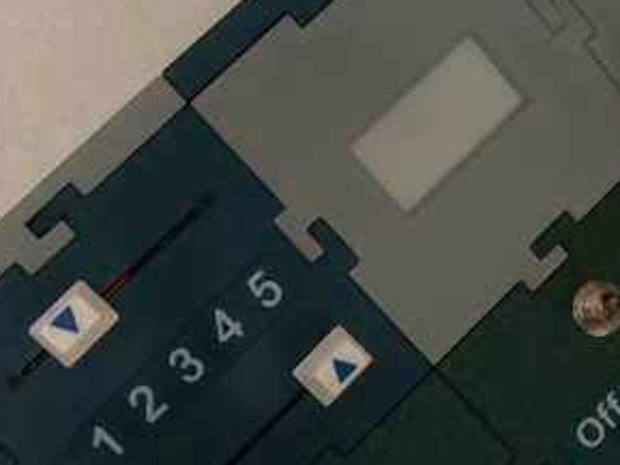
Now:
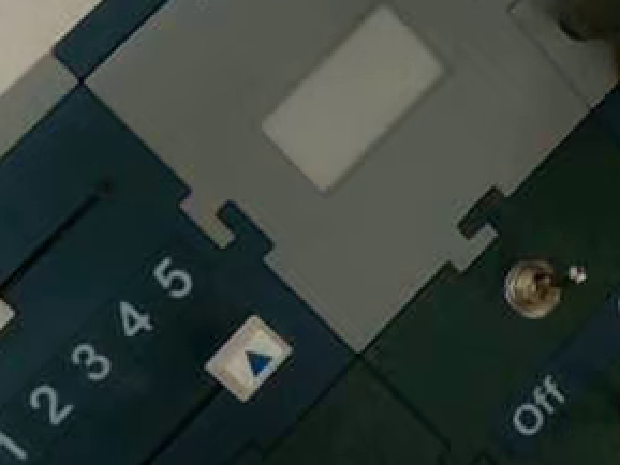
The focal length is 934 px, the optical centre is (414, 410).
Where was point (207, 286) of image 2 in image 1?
[296, 296]
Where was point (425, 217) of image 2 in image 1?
[501, 237]
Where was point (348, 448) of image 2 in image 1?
[421, 454]
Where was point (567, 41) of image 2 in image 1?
out of view
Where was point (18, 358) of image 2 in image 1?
[120, 359]
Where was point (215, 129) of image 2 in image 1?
[309, 150]
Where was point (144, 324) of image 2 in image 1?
[236, 331]
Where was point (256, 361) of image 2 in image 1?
[341, 368]
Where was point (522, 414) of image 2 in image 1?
[585, 427]
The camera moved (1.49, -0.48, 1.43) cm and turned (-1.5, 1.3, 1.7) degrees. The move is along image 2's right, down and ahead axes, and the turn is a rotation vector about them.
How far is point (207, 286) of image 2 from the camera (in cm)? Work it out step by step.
Same point in image 1: (296, 296)
Lens distortion: small
Without the rotation = (296, 296) rotated by (1.5, -1.3, -1.7) degrees = (270, 275)
Shift in x = 270 − 207 = 63 px
Pixels from centre = 270 − 414 = -144 px
Depth = (focal length × move right − pixels from centre × move ahead) ÷ shift = (934 × 1.49 − (-144) × 1.43) ÷ 63 = (1391.66 − (-205.92)) ÷ 63 = 1597.58 ÷ 63 = 25.4 cm
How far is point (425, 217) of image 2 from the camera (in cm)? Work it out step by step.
Same point in image 1: (501, 237)
Lens distortion: small
Without the rotation = (501, 237) rotated by (1.5, -1.3, -1.7) degrees = (475, 210)
Shift in x = 475 − 425 = 50 px
Pixels from centre = 475 − 414 = 61 px
Depth = (focal length × move right − pixels from centre × move ahead) ÷ shift = (934 × 1.49 − 61 × 1.43) ÷ 50 = (1391.66 − 87.23) ÷ 50 = 1304.43 ÷ 50 = 26.1 cm
